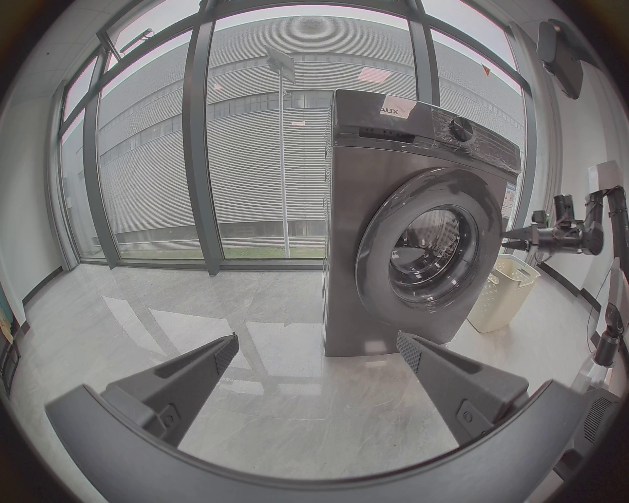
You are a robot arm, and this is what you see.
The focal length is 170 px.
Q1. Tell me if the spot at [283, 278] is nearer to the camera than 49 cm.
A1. No.

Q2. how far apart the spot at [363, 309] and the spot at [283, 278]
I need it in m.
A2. Best guess: 0.738 m.

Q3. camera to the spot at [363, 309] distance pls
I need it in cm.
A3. The camera is 48.1 cm from the spot at [363, 309].

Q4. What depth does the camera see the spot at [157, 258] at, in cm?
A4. Approximately 125.0 cm.

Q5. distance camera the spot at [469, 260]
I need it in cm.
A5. It's 41.1 cm away.

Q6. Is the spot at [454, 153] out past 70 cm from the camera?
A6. No.

